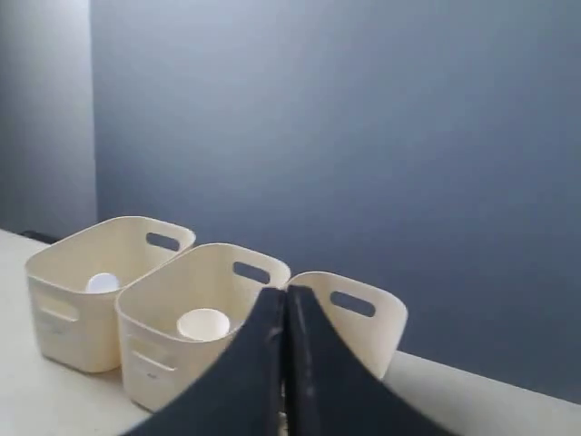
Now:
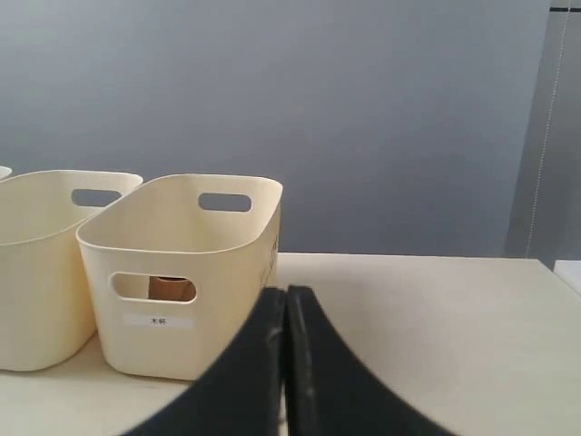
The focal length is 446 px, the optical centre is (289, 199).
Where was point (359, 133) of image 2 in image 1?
[507, 248]
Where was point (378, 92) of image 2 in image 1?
[535, 215]
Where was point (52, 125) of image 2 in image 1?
[233, 183]
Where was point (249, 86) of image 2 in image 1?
[404, 185]
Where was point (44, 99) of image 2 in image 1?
[232, 162]
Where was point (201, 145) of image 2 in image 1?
[350, 225]
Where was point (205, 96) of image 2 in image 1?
[362, 186]
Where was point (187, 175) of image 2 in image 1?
[335, 278]
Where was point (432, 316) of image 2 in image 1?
out of view
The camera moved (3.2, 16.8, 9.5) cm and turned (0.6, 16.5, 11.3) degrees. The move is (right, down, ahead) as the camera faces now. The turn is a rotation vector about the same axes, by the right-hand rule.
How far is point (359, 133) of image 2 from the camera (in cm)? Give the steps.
Same point in image 1: (507, 248)
Lens distortion: small
Corrected for the turn = (507, 248) rotated by (-0.6, -16.5, -11.3) degrees = (370, 220)
Disparity in y = 220 - 133 = 87 px
Pixels from centre = 220 - 199 = 21 px
Depth = (focal length * move down - pixels from centre * move ahead) / disparity = (446 * 16.8 - 21 * 9.5) / 87 = (7492.8 - 199.5) / 87 = 7293.3 / 87 = 83.8 cm
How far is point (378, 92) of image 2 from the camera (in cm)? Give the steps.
Same point in image 1: (535, 215)
Lens distortion: small
Corrected for the turn = (535, 215) rotated by (-0.6, -16.5, -11.3) degrees = (387, 186)
Disparity in y = 186 - 92 = 94 px
Pixels from centre = 186 - 199 = -13 px
Depth = (focal length * move down - pixels from centre * move ahead) / disparity = (446 * 16.8 - (-13) * 9.5) / 94 = (7492.8 - (-123.5)) / 94 = 7616.3 / 94 = 81.0 cm
